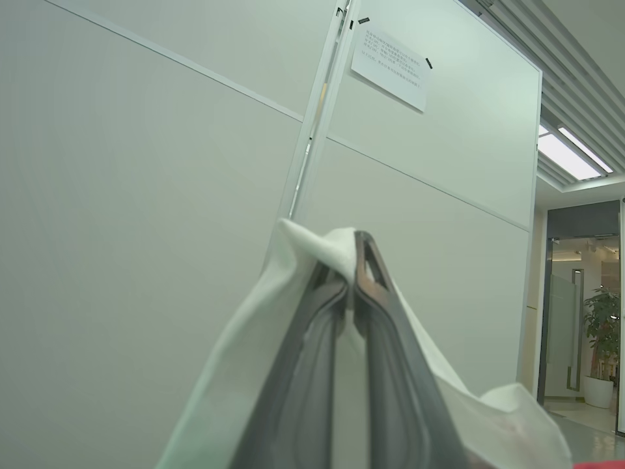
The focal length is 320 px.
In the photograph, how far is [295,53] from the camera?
719 millimetres

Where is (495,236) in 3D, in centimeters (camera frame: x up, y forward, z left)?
(-0.8, 101.1, -60.7)

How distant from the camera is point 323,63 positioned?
29.52 inches

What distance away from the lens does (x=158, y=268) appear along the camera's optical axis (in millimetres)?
609

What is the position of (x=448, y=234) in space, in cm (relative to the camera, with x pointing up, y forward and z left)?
(0.1, 92.3, -40.6)

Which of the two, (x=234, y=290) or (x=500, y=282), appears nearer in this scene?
(x=234, y=290)

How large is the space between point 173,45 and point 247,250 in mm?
419

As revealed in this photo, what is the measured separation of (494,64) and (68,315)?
131.6 cm

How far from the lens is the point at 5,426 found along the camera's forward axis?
51.3cm

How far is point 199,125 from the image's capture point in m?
0.64

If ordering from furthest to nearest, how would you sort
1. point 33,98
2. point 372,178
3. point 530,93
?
point 530,93, point 372,178, point 33,98

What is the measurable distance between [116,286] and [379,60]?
79.6 cm

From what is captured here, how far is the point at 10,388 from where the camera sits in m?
0.52

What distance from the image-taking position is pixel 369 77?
804 millimetres

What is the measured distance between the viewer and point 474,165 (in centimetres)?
97.0

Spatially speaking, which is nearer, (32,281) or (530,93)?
(32,281)

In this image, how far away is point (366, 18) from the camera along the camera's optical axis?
2.581 feet

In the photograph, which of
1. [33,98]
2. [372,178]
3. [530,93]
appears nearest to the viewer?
[33,98]

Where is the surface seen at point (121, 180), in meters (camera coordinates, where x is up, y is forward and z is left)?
(0.097, 0.584, 0.337)

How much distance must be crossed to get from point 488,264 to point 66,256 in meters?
1.08

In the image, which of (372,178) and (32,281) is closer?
(32,281)

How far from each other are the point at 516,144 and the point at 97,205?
1.23 metres

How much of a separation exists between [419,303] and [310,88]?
2.050 feet
